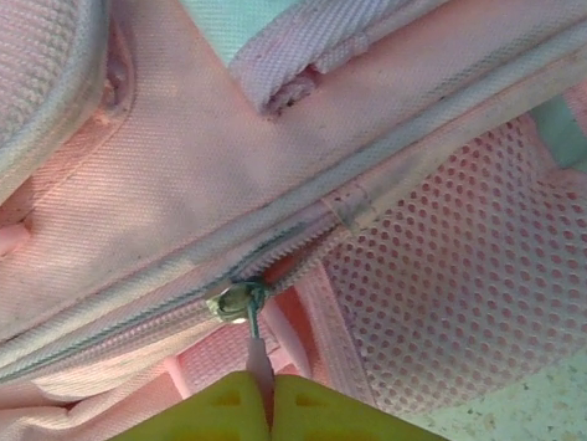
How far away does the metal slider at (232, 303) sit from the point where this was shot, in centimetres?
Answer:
~10.0 centimetres
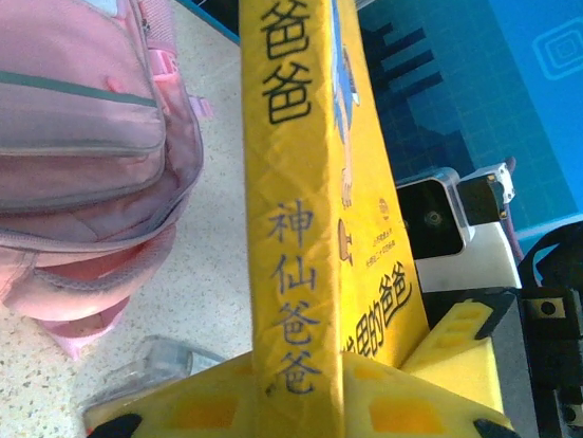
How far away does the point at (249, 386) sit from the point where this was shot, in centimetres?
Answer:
~7.2 centimetres
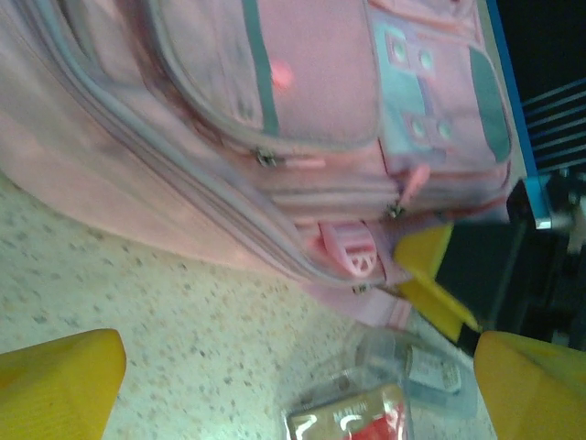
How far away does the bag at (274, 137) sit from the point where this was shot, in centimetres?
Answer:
~17.0 centimetres
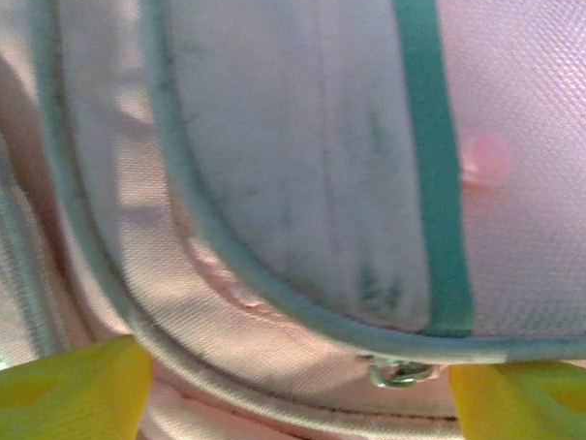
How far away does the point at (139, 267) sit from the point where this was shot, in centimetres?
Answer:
~9.1 centimetres
